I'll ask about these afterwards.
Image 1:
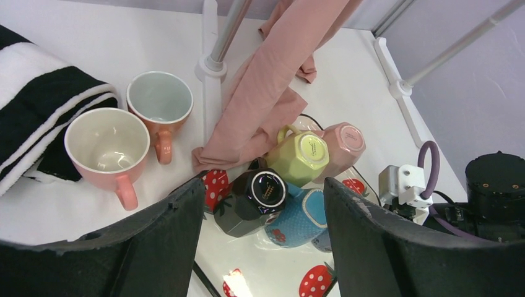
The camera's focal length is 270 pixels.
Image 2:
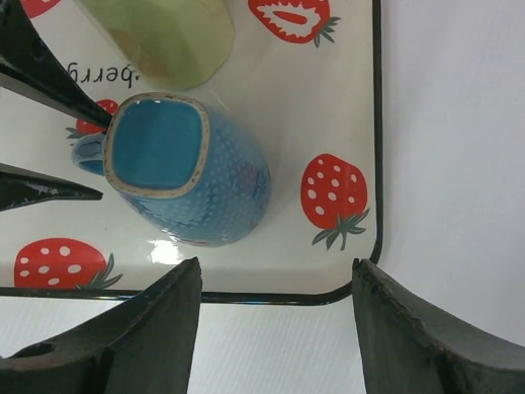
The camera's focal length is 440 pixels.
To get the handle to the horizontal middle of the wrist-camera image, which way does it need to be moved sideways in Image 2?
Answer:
Right.
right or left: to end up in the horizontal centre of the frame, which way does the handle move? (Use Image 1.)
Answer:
Right.
